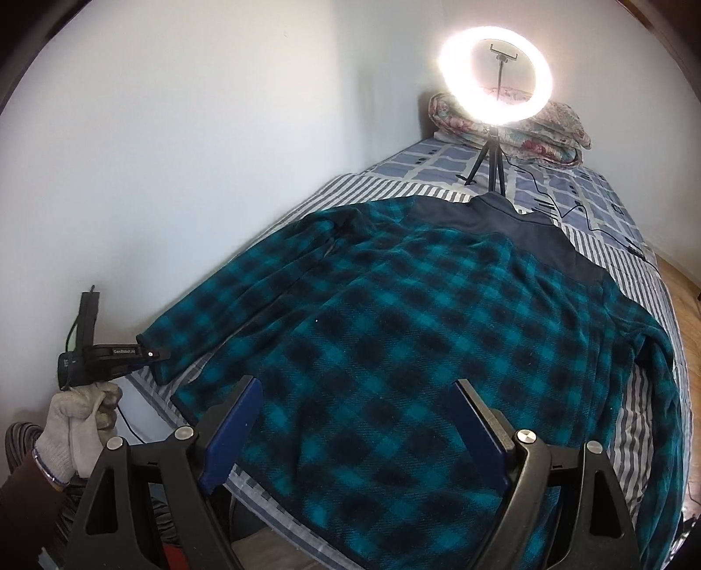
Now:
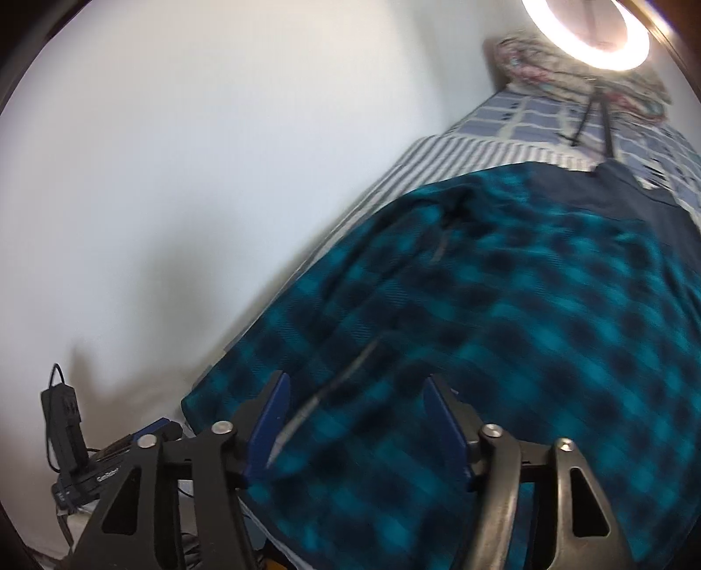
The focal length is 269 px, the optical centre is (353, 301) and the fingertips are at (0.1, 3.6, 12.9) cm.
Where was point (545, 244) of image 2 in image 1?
[404, 248]
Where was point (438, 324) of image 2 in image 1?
[317, 292]
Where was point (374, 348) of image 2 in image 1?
[274, 304]
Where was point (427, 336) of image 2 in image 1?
[309, 298]
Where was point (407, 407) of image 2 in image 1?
[288, 332]
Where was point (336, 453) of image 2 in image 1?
[241, 365]
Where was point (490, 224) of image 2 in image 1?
[367, 235]
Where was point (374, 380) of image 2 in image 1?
[271, 322]
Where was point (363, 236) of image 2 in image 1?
[277, 239]
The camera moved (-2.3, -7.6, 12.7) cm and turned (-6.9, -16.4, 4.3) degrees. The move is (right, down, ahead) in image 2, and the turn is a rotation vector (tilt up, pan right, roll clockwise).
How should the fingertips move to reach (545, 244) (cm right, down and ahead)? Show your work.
Same point in image 1: (404, 248)
Lens distortion: too large to triangulate
Estimated depth ≈ 21.5 cm
Right of the camera ≈ 19.3 cm
Down from the camera ≈ -5.6 cm
From the fingertips = (right, down, depth) - fingertips = (19.3, -5.6, 21.5) - (0.1, 3.6, 12.9) = (19.2, -9.2, 8.6) cm
Would closing now pinch that exact spot? no
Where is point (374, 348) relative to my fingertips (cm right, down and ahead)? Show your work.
Same point in image 1: (274, 304)
Lens distortion: small
Corrected for the turn = (274, 304) rotated by (6.9, 16.4, -4.3) degrees = (352, 275)
Shift in y = 275 - 348 = -73 px
Pixels from centre = 275 - 301 = -26 px
Depth = (focal length · move down - pixels from centre · move ahead) / shift = (269 · (-7.6) - (-26) · 12.7) / (-73) = (-2044.4 - (-330.2)) / (-73) = -1714.2 / (-73) = 23.5 cm
Right of the camera = (x - centre x) · depth / focal length = (374 - 353) · 23.5 / 269 = 1.8 cm
Down from the camera = (y - centre y) · depth / focal length = (348 - 301) · 23.5 / 269 = 4.1 cm
From the fingertips = (right, down, depth) - fingertips = (1.8, 4.1, 23.5) - (0.1, 3.6, 12.9) = (1.7, 0.5, 10.6) cm
Would closing now pinch that exact spot? no
